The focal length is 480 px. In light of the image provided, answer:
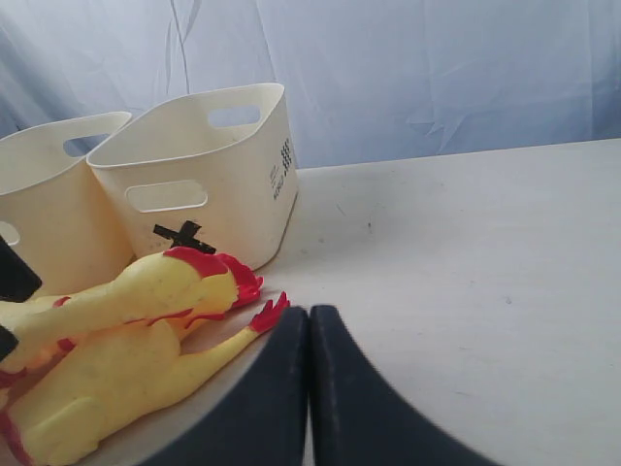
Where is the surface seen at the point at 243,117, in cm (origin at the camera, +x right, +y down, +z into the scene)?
(-9.7, -13.9, 70.4)

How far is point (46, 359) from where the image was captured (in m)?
0.33

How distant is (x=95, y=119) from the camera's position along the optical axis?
604 mm

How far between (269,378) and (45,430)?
0.29 meters

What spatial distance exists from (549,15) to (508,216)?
34.3cm

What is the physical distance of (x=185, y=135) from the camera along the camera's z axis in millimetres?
647

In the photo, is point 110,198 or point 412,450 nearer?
point 412,450

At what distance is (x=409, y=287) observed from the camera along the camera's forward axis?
431 millimetres

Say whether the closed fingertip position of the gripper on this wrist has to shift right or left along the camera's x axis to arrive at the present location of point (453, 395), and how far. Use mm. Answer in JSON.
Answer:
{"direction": "right", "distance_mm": 98}

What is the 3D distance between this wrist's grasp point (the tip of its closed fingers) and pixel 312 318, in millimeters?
14

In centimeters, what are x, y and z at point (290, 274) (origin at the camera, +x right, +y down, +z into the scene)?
(-1.9, 6.3, 48.4)

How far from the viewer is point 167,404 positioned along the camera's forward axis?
35.8cm

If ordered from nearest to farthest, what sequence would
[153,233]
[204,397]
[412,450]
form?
[412,450] → [204,397] → [153,233]

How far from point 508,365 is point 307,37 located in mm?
565

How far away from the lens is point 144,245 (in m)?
0.48

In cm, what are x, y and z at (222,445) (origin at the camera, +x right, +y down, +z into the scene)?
(-1.1, 3.0, 6.3)

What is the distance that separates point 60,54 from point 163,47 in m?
0.22

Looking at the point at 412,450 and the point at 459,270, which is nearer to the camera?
the point at 412,450

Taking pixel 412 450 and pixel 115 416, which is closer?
pixel 412 450

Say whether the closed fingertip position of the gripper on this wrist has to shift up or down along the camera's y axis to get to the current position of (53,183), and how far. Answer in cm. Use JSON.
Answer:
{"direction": "up", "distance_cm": 5.8}

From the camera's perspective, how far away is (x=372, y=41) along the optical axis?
2.368 feet

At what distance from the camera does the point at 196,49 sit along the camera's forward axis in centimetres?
78.5

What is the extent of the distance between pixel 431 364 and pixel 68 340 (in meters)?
0.26

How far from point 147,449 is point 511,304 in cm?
29.6

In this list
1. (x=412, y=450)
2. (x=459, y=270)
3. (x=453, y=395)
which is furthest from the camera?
(x=459, y=270)

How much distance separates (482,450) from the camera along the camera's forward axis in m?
0.29

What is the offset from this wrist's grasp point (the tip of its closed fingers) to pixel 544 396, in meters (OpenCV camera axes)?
(0.153, 0.088, 0.193)
